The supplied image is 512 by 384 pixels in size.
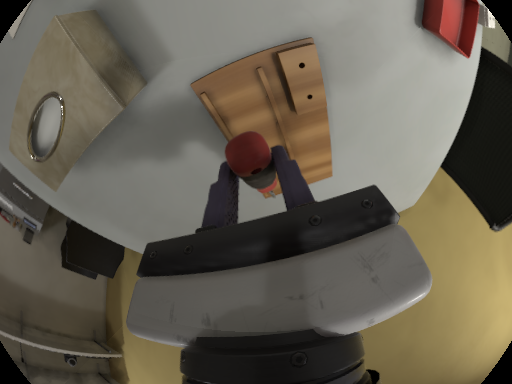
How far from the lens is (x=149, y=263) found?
6.6 centimetres

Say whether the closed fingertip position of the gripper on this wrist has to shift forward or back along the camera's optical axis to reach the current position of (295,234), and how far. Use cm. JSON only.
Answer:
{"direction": "back", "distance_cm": 9.3}

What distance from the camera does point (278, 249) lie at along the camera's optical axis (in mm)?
55

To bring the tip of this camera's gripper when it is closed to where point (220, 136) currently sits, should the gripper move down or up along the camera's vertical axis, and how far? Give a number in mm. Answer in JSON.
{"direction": "up", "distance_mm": 50}

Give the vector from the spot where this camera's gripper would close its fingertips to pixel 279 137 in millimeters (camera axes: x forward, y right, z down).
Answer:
(85, 34, -50)

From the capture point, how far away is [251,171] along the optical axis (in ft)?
0.402

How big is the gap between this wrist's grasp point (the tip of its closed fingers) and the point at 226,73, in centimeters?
10.3

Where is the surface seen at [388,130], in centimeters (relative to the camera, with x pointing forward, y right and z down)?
(24.3, 23.5, -10.9)

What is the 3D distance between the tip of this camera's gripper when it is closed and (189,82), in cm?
11.9

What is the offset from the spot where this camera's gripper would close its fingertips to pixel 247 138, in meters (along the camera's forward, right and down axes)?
(-0.033, -0.004, -0.012)

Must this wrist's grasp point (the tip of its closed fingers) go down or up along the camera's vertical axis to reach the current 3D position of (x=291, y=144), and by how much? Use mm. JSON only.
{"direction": "up", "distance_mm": 44}

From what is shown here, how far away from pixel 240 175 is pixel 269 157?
24 millimetres

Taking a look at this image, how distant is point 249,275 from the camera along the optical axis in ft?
0.165

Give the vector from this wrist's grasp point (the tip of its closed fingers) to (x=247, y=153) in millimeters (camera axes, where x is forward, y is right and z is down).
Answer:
(-35, -4, -1)

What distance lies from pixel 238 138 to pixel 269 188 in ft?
0.291

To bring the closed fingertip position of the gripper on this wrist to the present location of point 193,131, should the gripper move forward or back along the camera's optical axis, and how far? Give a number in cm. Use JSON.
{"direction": "forward", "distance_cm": 6.4}

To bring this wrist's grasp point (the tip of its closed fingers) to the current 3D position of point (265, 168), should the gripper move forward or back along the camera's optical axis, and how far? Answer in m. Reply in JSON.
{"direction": "back", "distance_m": 0.021}

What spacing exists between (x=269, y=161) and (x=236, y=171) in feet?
0.081

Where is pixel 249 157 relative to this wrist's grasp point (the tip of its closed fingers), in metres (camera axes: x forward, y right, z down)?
(-0.035, -0.003, 0.002)

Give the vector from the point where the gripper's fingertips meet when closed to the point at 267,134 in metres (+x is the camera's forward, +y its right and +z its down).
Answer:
(0.078, 0.017, -0.052)
